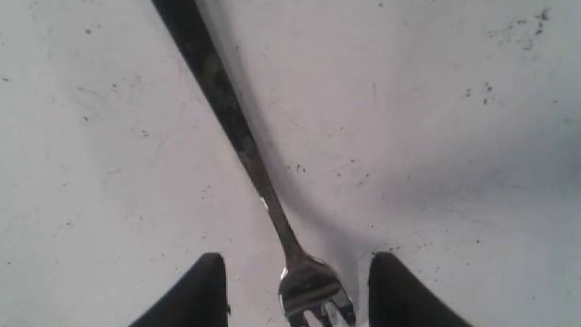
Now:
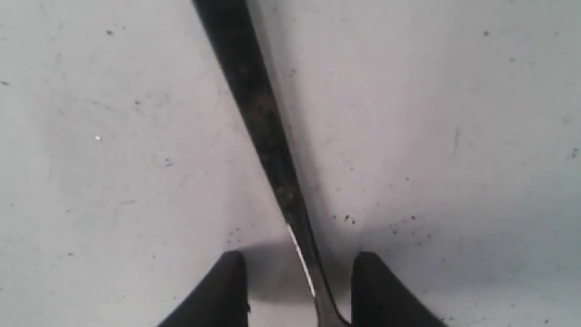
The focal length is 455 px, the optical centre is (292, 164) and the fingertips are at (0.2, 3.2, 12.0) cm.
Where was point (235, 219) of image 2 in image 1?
[206, 178]
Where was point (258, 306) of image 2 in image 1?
[234, 256]
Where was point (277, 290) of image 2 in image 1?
[248, 238]
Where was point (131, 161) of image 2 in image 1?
[113, 136]
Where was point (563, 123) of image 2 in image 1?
[454, 70]
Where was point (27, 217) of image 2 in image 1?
[29, 193]
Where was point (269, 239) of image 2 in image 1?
[236, 192]
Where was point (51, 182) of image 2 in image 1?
[48, 160]
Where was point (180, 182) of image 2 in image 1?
[156, 149]
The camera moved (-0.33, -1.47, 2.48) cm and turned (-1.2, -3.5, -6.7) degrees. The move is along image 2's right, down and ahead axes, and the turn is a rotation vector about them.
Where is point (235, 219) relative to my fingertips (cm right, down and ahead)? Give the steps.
Match in image 1: (206, 178)
Lens distortion: small
With the camera's turn undone = (206, 178) rotated by (1.2, 3.5, 6.7) degrees = (234, 160)
Disparity in y = 160 - 219 = -59 px
Pixels from centre = 160 - 164 = -4 px
Depth = (focal length × move down - pixels from centre × move ahead) / disparity = (455 × (-1.47) - (-4) × 2.48) / (-59) = (-668.85 - (-9.92)) / (-59) = -658.93 / (-59) = 11.2 cm
Right of the camera = (x - centre x) × depth / focal length = (235 - 292) × 11.2 / 455 = -1.4 cm
Down from the camera = (y - centre y) × depth / focal length = (219 - 164) × 11.2 / 455 = 1.4 cm
From the fingertips = (right, down, depth) - fingertips = (-1.4, 1.4, 11.2) - (0.2, 3.2, 12.0) = (-1.6, -1.8, -0.8) cm
Between the fingers? no
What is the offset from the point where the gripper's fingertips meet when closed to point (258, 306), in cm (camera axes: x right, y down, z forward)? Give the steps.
Match in image 1: (234, 256)
Lens distortion: small
With the camera's turn undone = (234, 256) rotated by (1.2, 3.5, 6.7) degrees = (253, 240)
Disparity in y = 240 - 306 = -66 px
Pixels from centre = 240 - 164 = 76 px
Depth = (focal length × move down - pixels from centre × move ahead) / disparity = (455 × (-1.47) - 76 × 2.48) / (-66) = (-668.85 - 188.48) / (-66) = -857.33 / (-66) = 13.0 cm
Right of the camera = (x - centre x) × depth / focal length = (258 - 292) × 13.0 / 455 = -1.0 cm
Down from the camera = (y - centre y) × depth / focal length = (306 - 164) × 13.0 / 455 = 4.1 cm
From the fingertips = (right, down, depth) - fingertips = (-1.0, 4.1, 13.0) - (0.2, 3.2, 12.0) = (-1.2, 0.9, 1.0) cm
Between the fingers? maybe
